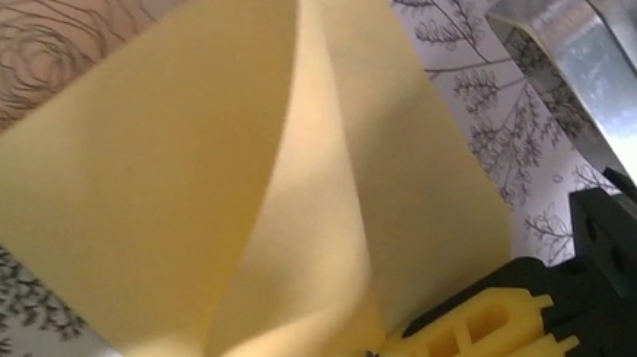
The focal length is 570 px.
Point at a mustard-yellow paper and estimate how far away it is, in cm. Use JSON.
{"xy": [257, 188], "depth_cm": 11.5}
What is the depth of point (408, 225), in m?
0.15
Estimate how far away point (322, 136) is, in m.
0.12
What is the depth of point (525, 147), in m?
0.18
